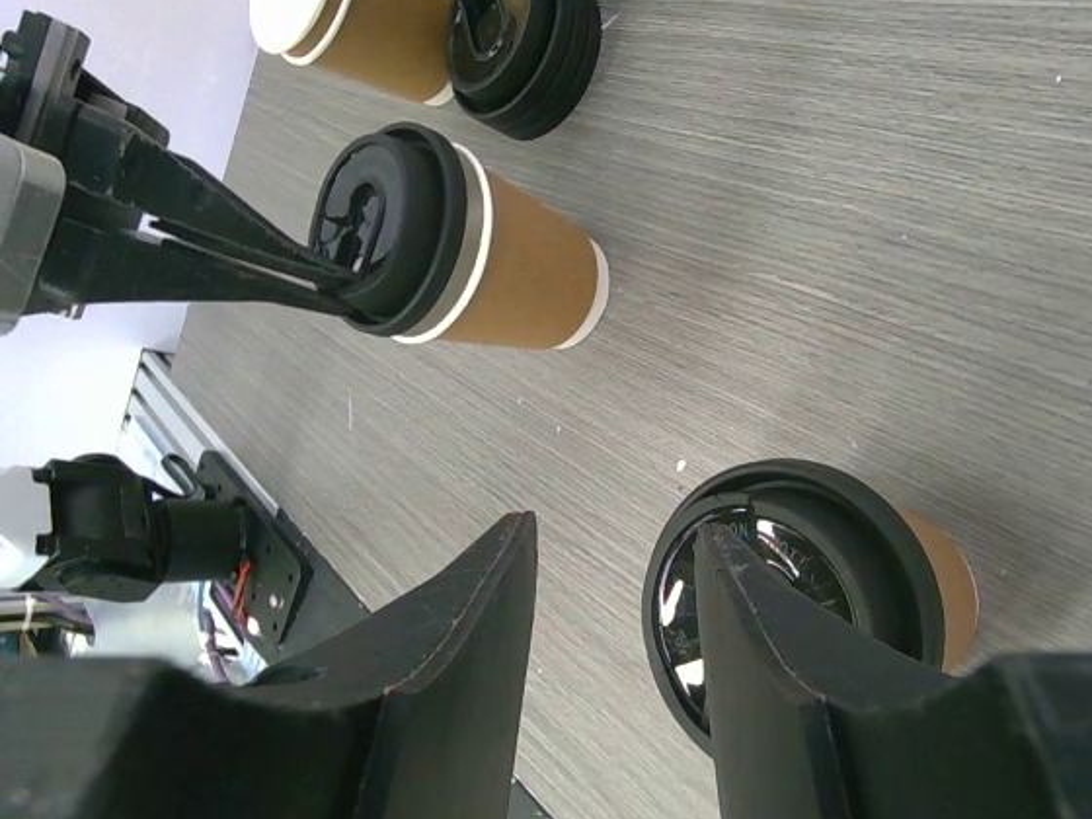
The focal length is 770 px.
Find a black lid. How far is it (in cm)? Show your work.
Location: (387, 221)
Endpoints: (358, 327), (418, 125)
Size in the image = sqrt((418 - 358)^2 + (327 - 125)^2) = 211 px
Real size: about 8.4 cm
Depth = focal length * real size / size in the image = 770 * 8.4 / 211 = 30.7 cm
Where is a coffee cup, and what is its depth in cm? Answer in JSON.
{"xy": [375, 32], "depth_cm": 41.6}
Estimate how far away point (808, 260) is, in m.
0.317
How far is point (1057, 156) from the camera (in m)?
0.260
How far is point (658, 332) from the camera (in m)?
0.363
